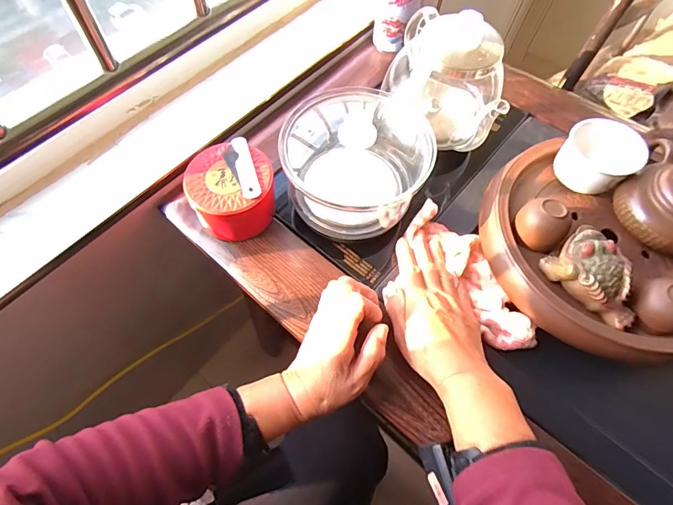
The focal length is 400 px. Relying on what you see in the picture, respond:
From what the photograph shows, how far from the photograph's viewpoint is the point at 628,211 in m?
0.44

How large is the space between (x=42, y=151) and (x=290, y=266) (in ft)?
1.20

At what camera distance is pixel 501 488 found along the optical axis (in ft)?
0.96

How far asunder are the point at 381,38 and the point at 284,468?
0.61 meters

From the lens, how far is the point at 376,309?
0.38m

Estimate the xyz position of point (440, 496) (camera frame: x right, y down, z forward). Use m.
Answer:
(0.085, 0.204, 0.358)

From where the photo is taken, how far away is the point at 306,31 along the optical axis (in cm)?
65.0

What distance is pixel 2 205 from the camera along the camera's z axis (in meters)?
0.45

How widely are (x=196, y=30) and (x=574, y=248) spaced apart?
46.8 centimetres

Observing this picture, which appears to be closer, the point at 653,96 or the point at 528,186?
the point at 528,186

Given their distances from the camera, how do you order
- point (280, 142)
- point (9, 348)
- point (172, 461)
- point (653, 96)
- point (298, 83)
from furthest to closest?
point (653, 96), point (298, 83), point (9, 348), point (280, 142), point (172, 461)

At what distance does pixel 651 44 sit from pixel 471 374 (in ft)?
3.17

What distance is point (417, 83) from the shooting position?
53.1 centimetres

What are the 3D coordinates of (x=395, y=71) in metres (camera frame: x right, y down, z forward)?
(0.073, -0.232, 0.511)

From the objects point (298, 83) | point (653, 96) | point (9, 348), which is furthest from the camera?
point (653, 96)

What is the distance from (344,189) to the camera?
1.681 ft

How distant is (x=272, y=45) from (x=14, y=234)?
46.7cm

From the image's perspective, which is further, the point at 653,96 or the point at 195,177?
the point at 653,96

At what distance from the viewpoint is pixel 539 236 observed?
0.43m

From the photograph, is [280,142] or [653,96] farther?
[653,96]

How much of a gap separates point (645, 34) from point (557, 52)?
617mm

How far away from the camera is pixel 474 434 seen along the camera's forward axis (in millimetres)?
323

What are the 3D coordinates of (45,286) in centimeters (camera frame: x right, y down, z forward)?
(-35.2, 4.0, 44.7)
